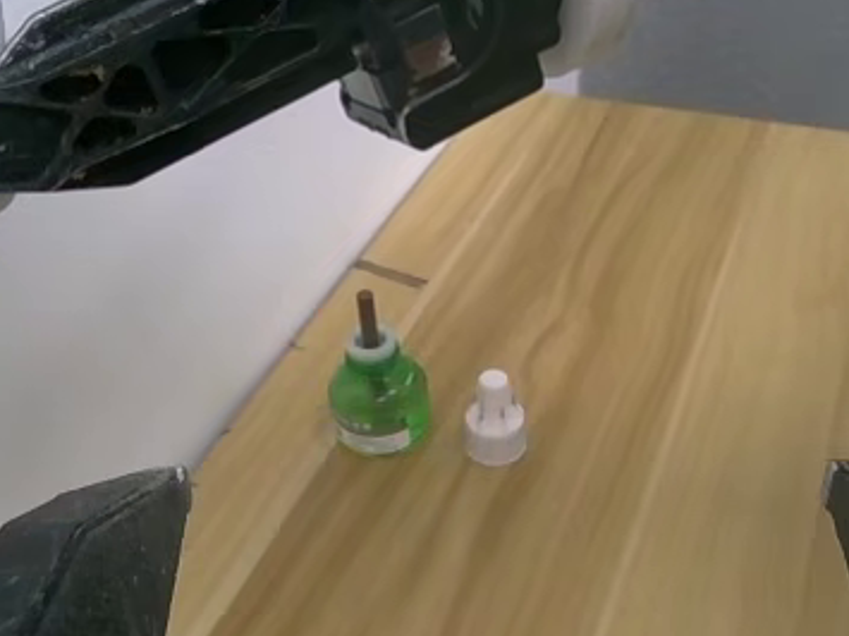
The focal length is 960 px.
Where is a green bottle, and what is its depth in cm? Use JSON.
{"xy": [376, 393], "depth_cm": 41.7}
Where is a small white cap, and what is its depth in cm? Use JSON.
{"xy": [493, 422], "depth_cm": 41.3}
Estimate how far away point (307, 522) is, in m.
0.41
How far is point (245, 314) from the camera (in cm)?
45.0
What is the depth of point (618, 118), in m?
0.64
